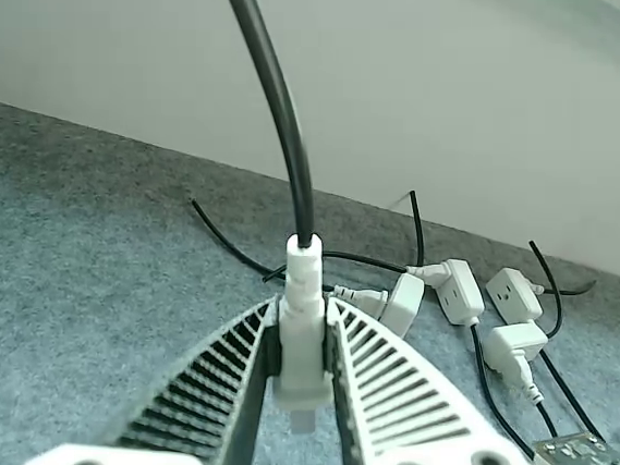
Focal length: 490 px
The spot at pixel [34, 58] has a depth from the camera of 37.1 cm.
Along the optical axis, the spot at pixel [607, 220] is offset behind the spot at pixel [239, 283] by 18.3 cm.
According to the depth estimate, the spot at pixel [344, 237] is 42.4 cm from the camera.
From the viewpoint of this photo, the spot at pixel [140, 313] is 29.0 cm away.
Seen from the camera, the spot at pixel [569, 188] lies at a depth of 49.0 cm.
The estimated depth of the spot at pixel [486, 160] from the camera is 46.1 cm.
